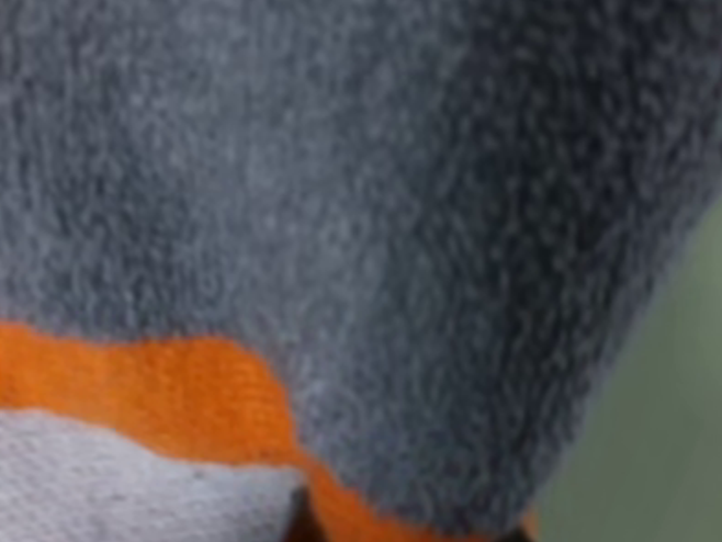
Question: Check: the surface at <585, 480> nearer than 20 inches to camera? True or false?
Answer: true

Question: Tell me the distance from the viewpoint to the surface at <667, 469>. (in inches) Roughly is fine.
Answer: 8

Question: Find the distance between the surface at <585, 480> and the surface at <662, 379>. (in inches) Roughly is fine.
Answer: 1

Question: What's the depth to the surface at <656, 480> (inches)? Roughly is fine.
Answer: 8

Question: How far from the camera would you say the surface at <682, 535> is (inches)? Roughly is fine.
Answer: 8

